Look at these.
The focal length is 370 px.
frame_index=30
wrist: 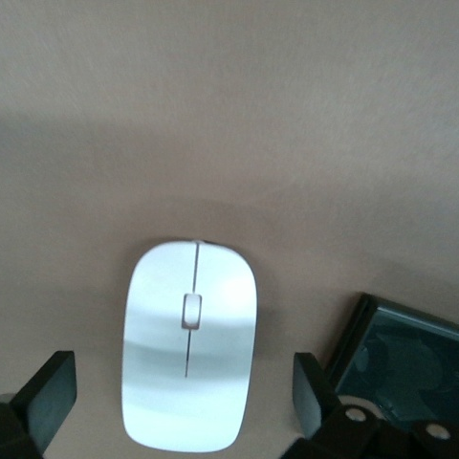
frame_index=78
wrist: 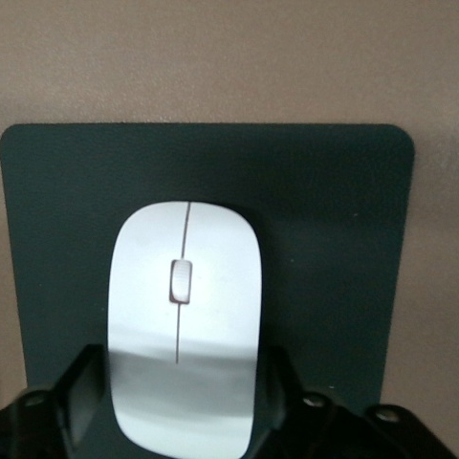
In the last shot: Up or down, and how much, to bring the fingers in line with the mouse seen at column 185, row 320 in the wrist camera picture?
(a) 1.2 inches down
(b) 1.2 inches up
b
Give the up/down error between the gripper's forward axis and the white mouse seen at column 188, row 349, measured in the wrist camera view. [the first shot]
0.5 inches up
